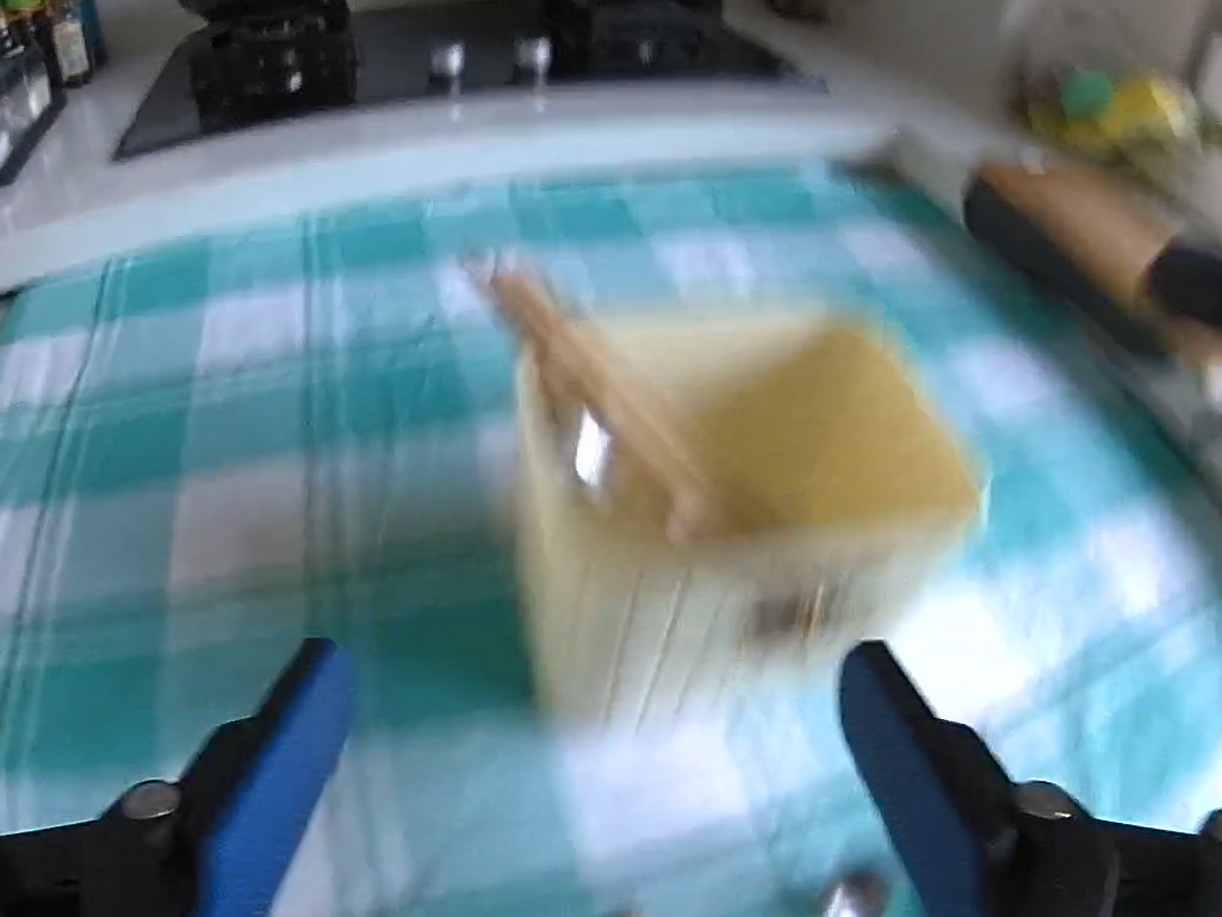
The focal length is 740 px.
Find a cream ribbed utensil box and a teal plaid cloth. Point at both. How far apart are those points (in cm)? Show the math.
Cream ribbed utensil box: pixel (799, 404), depth: about 33.2 cm
Teal plaid cloth: pixel (229, 447), depth: about 39.3 cm
Difference across the image: about 30.8 cm
Depth difference = 39.3 - 33.2 = 6.1 cm
Distance = sqrt(difference across the image^2 + depth difference^2) = sqrt(30.8^2 + 6.1^2) = 31.4 cm
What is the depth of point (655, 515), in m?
0.293
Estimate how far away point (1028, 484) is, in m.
0.421
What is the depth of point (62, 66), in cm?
67.9
